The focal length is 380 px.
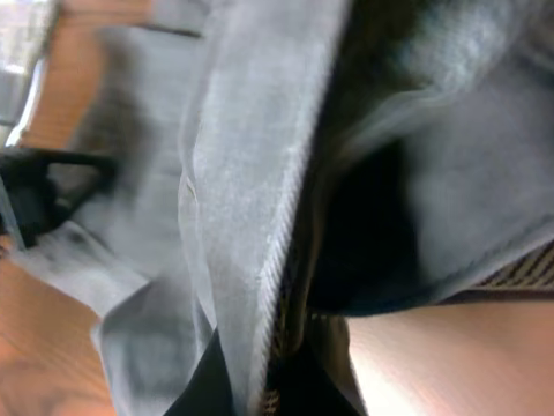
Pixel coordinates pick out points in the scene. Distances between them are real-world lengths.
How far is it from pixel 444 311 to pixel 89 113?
38.1 cm

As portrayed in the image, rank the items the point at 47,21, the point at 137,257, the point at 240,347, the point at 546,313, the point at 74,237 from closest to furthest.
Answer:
the point at 240,347
the point at 546,313
the point at 137,257
the point at 74,237
the point at 47,21

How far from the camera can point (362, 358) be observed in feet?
0.805

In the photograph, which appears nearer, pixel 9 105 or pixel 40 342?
pixel 9 105

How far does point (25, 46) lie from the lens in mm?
439

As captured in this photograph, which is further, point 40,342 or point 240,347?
point 40,342

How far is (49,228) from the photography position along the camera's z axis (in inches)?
10.44

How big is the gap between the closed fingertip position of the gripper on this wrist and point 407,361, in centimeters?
17.5

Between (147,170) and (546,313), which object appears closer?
(546,313)

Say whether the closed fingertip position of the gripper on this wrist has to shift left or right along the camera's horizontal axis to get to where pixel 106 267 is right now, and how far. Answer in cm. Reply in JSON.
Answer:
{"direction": "left", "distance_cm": 15.8}

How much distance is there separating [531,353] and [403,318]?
6.7 cm

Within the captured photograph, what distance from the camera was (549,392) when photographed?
0.205 meters

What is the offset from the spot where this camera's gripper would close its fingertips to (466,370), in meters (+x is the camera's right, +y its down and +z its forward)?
(0.115, 0.060, 0.126)

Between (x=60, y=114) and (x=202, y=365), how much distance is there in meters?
0.447

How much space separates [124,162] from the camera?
35.8 cm

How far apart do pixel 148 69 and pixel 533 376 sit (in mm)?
385

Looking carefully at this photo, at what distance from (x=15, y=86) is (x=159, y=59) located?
14.7cm

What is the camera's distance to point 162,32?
0.362 metres

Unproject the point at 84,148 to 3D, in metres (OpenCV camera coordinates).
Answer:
(-0.201, -0.062, 0.380)

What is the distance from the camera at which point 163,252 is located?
326mm

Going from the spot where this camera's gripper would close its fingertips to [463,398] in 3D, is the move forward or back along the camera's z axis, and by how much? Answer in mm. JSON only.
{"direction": "forward", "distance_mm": 125}

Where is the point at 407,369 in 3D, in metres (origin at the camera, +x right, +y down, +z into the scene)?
(0.080, 0.099, 0.234)

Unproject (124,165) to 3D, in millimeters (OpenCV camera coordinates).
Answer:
(-149, -41, 357)

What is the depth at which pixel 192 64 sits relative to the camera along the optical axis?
350mm

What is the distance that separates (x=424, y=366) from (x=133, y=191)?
0.276 meters

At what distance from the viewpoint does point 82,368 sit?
347 millimetres

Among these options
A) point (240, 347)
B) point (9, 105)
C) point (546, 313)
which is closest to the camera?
point (240, 347)
